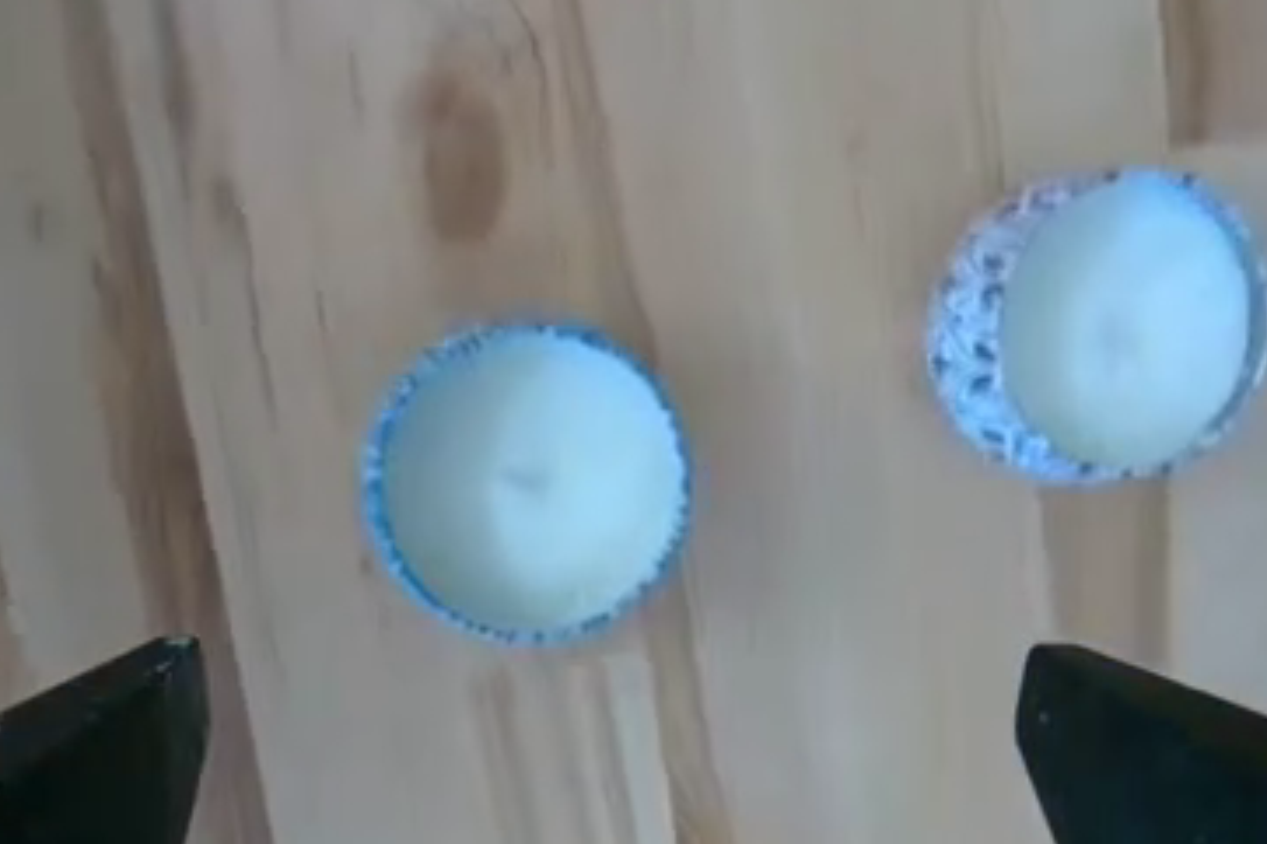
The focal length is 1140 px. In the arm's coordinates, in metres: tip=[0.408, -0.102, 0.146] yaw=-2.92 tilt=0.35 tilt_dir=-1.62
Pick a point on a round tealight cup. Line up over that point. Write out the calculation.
Round tealight cup: at (971, 313)
Where the gripper would land: (515, 614)
Gap right in the picture ~ 0.089 m
Gap up in the picture ~ 0.058 m
Picture right, in the arm's axes = (cos(yaw), sin(yaw)) = (cos(-2.92), sin(-2.92)) = (-0.976, -0.220)
Picture up, in the arm's axes = (-sin(yaw), cos(yaw)) = (0.220, -0.976)
Move = gap right * picture right + gap up * picture up = 0.089 * (-0.976, -0.220) + 0.058 * (0.220, -0.976) = (-0.074, -0.076) m
Target = tip + move = (0.408, -0.102) + (-0.074, -0.076) = (0.334, -0.178) m
Distance to move = sqrt((-0.074)**2 + (-0.076)**2) = 0.106 m
Lined up before the move (within 0.02 m)? 0.106 >= 0.02, so no
